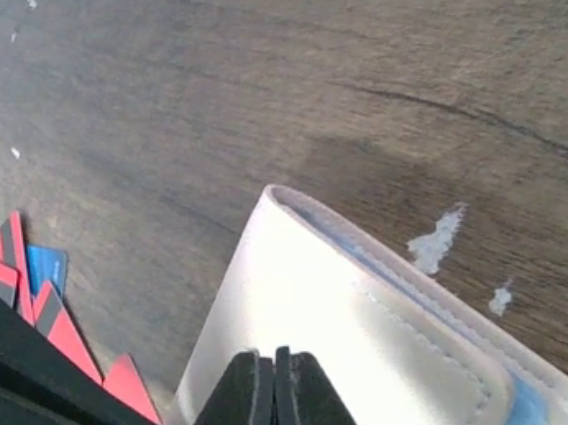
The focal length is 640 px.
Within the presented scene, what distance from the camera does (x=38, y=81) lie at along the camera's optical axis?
0.874ft

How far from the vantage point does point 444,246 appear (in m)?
0.129

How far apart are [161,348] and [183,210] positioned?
4.1 centimetres

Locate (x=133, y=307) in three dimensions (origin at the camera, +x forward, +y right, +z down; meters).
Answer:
(0.201, -0.047, 0.029)

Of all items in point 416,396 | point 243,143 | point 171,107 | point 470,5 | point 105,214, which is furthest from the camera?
point 105,214

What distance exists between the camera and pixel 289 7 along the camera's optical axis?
16.5cm

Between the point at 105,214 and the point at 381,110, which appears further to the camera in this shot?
the point at 105,214

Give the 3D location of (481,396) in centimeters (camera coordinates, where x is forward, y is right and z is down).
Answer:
(9.8, 2.9, 2.7)

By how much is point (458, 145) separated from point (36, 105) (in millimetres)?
198

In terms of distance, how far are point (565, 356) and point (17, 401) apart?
0.321 ft

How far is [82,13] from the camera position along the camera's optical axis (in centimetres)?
24.5

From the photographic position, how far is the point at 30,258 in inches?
9.94

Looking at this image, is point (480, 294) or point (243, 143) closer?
point (480, 294)

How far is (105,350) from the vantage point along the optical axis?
0.689ft

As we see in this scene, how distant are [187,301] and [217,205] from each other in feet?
0.094

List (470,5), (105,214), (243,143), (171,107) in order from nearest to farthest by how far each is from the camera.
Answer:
(470,5), (243,143), (171,107), (105,214)

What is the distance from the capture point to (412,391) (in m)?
0.107

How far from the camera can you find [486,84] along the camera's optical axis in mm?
125

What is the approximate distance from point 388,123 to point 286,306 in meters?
0.045

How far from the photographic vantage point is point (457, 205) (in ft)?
0.418

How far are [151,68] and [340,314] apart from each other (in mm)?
123

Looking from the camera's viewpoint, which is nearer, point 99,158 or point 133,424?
point 133,424

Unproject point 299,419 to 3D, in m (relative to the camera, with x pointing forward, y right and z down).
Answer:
(0.074, 0.002, 0.023)
